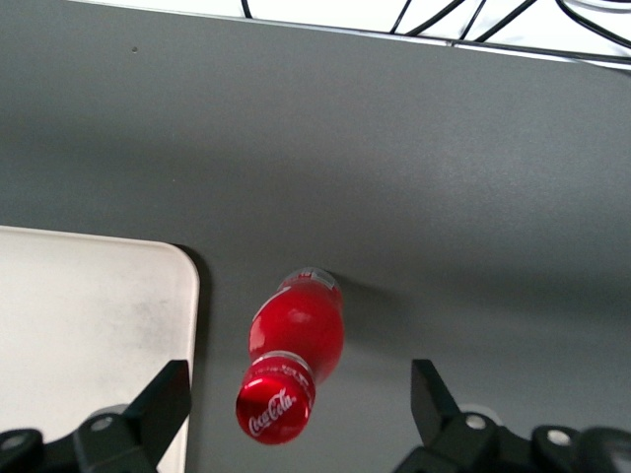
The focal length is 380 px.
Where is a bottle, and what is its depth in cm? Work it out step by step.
Pixel: (297, 330)
Opposite edges: (248, 348), (336, 365)
Size in pixels = sqrt((336 - 248)**2 + (365 - 348)**2) = 90 px
Physical size ~ 4.3 cm
Distance = focal length * physical size / size in pixels = 380 * 4.3 / 90 = 18.2 cm
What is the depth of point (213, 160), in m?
0.31
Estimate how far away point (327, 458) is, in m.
0.32
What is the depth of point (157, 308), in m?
0.31
